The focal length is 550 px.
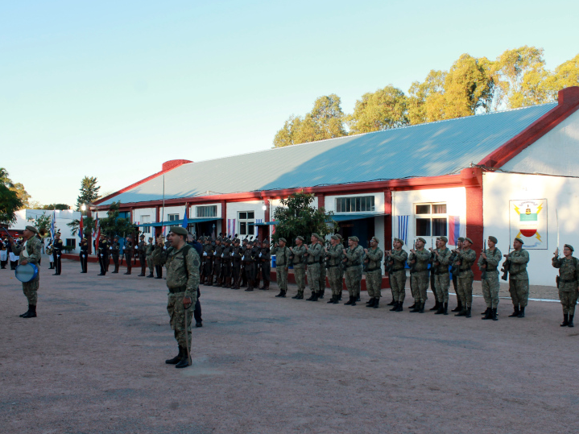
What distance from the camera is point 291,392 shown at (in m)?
6.00

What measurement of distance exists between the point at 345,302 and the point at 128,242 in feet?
41.9

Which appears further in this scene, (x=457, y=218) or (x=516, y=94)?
(x=516, y=94)

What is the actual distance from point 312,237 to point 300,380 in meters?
8.95

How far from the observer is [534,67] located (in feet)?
121

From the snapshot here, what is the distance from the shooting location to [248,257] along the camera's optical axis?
1713 centimetres

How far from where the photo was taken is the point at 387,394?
592 centimetres

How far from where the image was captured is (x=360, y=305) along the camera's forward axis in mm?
13874

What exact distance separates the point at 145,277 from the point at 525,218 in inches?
556

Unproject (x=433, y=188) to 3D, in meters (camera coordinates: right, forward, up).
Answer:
(5.18, 19.63, 1.04)

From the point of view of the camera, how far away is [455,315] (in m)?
12.1

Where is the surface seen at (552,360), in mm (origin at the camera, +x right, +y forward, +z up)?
(3699, 7639, -2014)

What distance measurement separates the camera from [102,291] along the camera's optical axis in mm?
16410

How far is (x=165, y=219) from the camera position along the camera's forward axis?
3360 cm

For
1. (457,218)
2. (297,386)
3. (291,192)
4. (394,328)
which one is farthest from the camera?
(291,192)

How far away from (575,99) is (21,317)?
2068 cm

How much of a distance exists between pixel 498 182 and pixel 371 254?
672 centimetres

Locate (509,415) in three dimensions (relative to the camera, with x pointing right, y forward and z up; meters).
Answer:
(2.10, 5.22, -1.90)

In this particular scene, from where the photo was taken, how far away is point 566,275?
1082 cm

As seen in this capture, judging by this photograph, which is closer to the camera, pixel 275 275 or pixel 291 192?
pixel 275 275

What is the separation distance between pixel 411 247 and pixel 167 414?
51.6 feet

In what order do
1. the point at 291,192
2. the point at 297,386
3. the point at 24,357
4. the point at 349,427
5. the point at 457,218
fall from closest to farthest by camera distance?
1. the point at 349,427
2. the point at 297,386
3. the point at 24,357
4. the point at 457,218
5. the point at 291,192

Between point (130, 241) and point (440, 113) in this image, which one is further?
point (440, 113)
